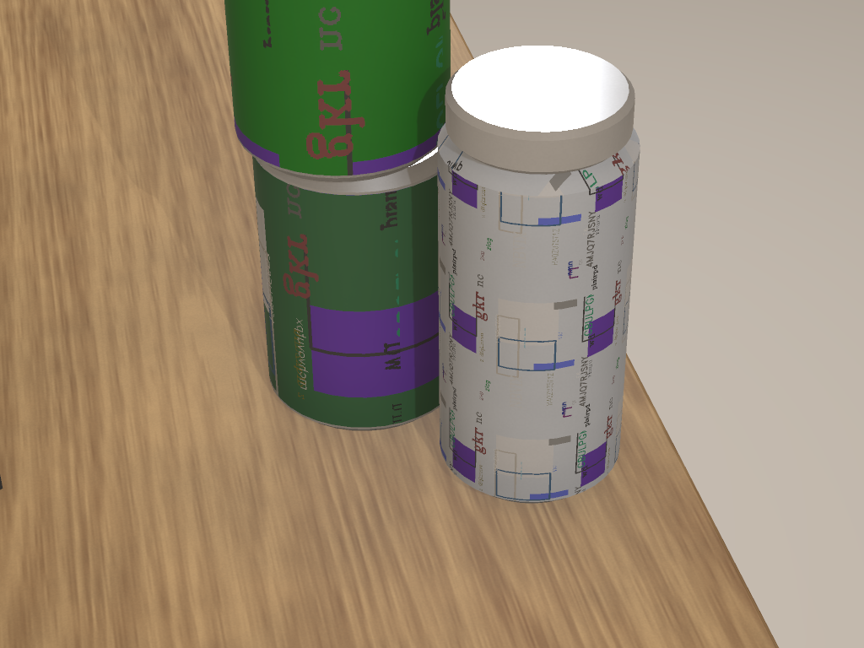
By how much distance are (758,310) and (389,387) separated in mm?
1439

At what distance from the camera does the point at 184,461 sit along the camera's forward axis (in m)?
0.664

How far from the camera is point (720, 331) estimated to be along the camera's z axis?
2019 mm

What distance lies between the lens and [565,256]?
57.6 cm

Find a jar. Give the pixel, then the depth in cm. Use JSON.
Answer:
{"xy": [535, 270], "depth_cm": 57.8}

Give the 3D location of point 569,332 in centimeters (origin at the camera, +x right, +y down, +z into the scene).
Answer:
(4.5, 0.3, 59.5)

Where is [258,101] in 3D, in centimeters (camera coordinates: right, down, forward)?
(-5.6, -7.2, 59.8)

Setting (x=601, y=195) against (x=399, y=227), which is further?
(x=399, y=227)

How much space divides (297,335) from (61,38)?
0.342 metres

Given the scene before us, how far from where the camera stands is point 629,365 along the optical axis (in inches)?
27.85

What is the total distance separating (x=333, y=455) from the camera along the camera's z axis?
66.6cm

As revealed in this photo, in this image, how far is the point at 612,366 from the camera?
617 mm

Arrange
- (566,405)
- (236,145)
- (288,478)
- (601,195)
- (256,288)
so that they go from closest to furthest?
(601,195)
(566,405)
(288,478)
(256,288)
(236,145)

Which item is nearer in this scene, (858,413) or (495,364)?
(495,364)

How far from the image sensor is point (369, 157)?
23.63 inches

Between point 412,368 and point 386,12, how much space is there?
0.144 metres

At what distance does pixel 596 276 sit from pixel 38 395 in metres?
0.233

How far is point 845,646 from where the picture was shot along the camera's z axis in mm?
1638
